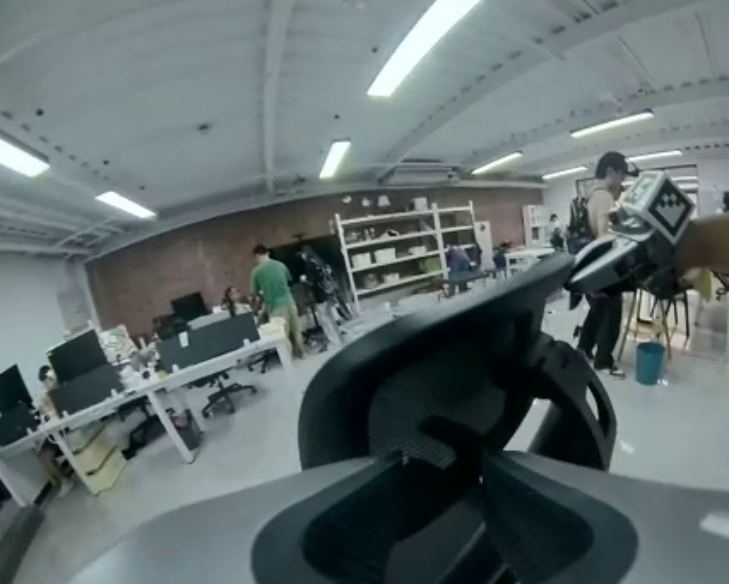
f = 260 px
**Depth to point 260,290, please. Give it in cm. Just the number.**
371

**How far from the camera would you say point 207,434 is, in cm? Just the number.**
239

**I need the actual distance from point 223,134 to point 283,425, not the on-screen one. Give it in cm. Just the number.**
315

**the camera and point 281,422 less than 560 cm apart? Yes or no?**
yes

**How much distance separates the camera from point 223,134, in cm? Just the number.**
274

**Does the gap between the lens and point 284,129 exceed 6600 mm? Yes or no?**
no

